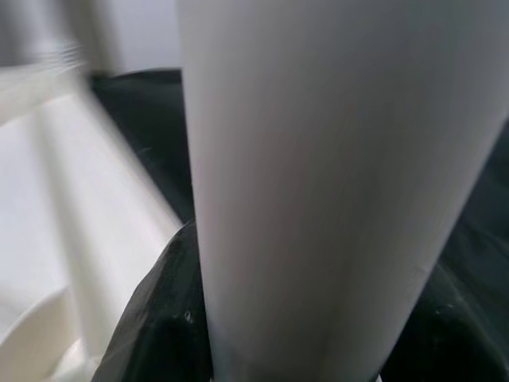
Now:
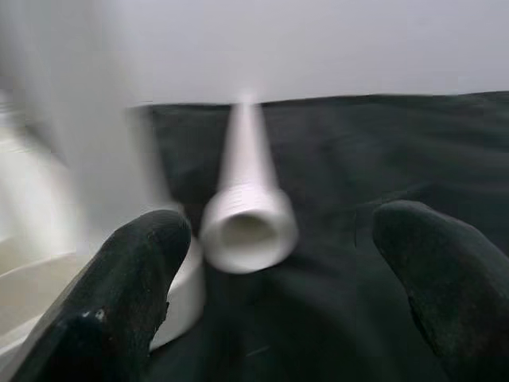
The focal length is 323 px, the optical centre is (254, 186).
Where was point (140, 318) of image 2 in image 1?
on the gripper
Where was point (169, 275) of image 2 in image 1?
on the gripper
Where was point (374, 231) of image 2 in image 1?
on the gripper
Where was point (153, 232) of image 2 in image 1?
on the gripper
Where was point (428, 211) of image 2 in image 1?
on the gripper
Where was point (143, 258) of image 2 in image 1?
on the gripper
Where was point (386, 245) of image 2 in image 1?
on the gripper
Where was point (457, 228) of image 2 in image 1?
on the gripper
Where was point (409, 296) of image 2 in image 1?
on the gripper
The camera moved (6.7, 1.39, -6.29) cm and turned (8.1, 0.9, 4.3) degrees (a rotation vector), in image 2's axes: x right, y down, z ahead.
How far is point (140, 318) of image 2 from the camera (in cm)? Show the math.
Match in image 1: it moves with the camera, so can't triangulate
Depth by eye: about 6.7 cm
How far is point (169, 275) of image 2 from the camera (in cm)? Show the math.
Match in image 1: it moves with the camera, so can't triangulate
Depth by eye: about 8.3 cm
